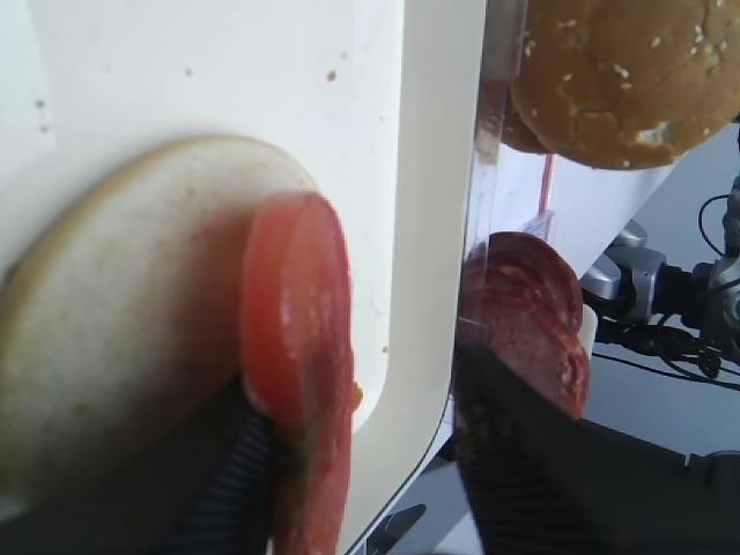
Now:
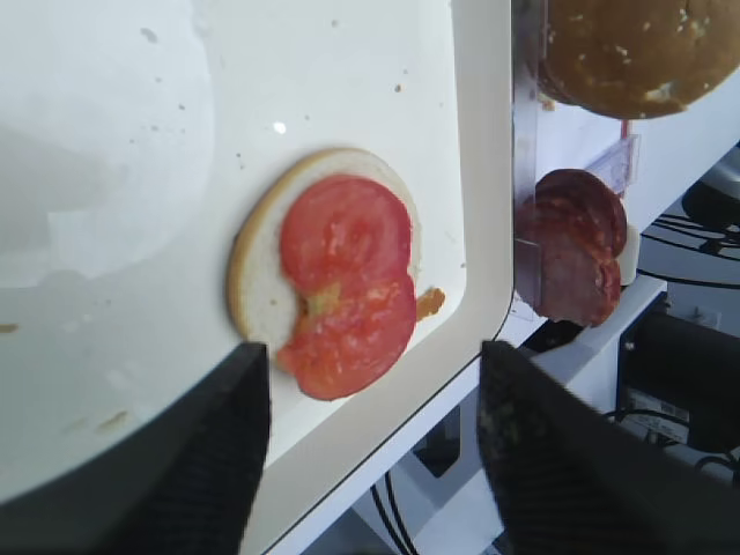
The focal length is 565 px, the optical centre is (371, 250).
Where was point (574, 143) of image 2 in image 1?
[502, 210]
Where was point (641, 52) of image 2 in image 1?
[644, 76]
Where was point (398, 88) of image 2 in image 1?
[331, 75]
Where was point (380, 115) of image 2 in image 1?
[305, 107]
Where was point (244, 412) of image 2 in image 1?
on the gripper
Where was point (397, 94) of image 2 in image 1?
[328, 84]
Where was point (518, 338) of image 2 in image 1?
[432, 448]
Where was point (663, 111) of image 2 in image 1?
[649, 161]
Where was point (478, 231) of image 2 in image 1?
[410, 303]
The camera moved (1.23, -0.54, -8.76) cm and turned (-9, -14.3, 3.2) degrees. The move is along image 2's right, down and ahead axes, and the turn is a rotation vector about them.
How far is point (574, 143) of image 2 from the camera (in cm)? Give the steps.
Match in image 1: (502, 210)
Lens distortion: small
Without the rotation = (502, 210) rotated by (9, 14.3, -3.2) degrees = (664, 98)
Disparity in x = 664 - 574 = 90 px
Pixels from centre = 664 - 371 = 293 px
Depth = (focal length * move right - pixels from centre * move ahead) / disparity = (565 * 1.23 - 293 * (-8.76)) / 90 = (694.95 - (-2566.68)) / 90 = 3261.63 / 90 = 36.2 cm
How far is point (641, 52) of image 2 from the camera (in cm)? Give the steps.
Match in image 1: (644, 76)
Lens distortion: small
Without the rotation = (644, 76) rotated by (9, 14.3, -3.2) degrees = (861, -95)
Disparity in x = 861 - 641 = 220 px
Pixels from centre = 861 - 371 = 490 px
Depth = (focal length * move right - pixels from centre * move ahead) / disparity = (565 * 1.23 - 490 * (-8.76)) / 220 = (694.95 - (-4292.4)) / 220 = 4987.35 / 220 = 22.7 cm
